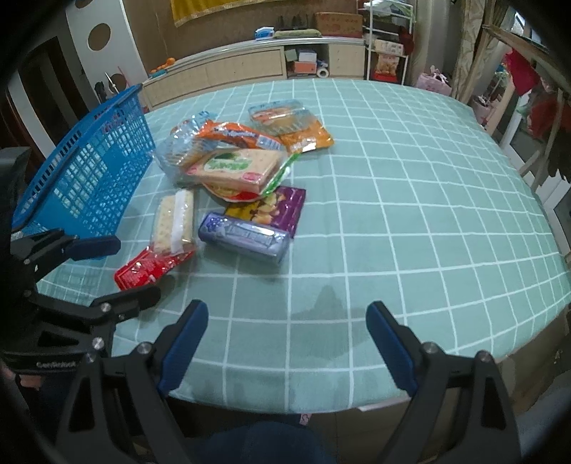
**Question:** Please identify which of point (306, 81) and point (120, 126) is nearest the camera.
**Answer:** point (120, 126)

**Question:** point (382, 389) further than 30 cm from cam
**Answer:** no

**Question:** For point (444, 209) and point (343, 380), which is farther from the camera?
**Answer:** point (444, 209)

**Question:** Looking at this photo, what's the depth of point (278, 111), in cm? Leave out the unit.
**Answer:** 24.8

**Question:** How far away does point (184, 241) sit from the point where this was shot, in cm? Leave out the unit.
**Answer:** 17.8

